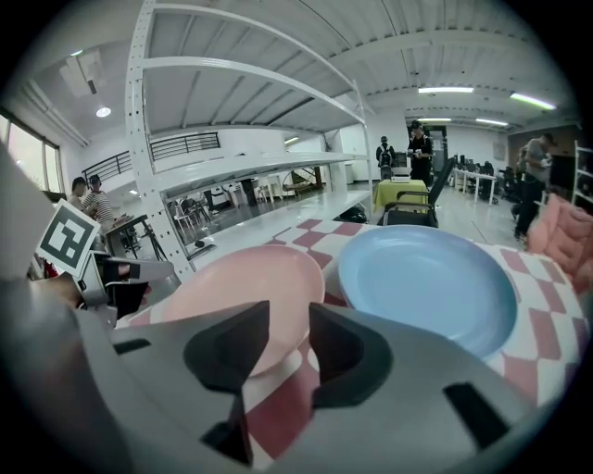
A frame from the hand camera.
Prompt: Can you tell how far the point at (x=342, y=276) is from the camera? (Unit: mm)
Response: I'd say 158 mm.

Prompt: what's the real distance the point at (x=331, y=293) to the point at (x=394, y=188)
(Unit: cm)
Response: Best guess: 200.4 cm.

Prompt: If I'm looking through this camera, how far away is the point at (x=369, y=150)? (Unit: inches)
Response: Around 52.8 in.

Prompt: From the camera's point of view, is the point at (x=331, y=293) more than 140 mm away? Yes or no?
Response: Yes.

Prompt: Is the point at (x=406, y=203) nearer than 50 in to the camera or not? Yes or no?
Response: Yes.

